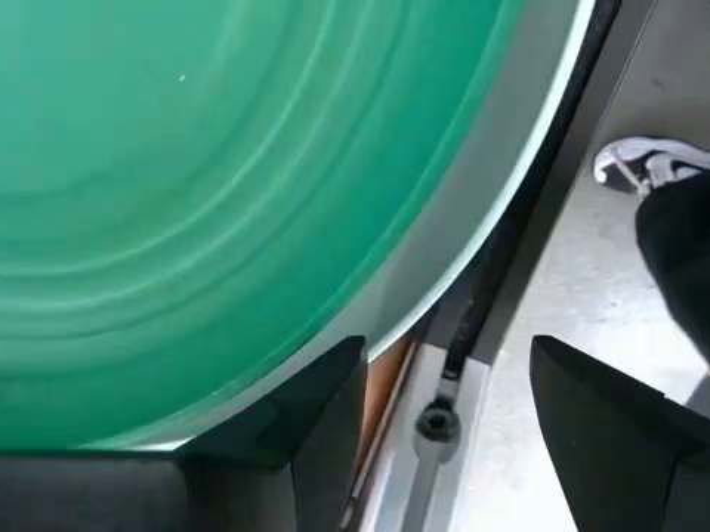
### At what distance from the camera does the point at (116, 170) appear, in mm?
127 mm

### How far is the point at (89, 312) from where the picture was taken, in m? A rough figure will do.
0.13 m

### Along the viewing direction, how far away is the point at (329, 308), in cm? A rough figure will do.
12 cm

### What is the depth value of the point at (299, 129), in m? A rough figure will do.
0.12 m

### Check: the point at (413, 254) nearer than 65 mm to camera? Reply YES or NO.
NO

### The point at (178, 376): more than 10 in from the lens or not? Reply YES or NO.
NO

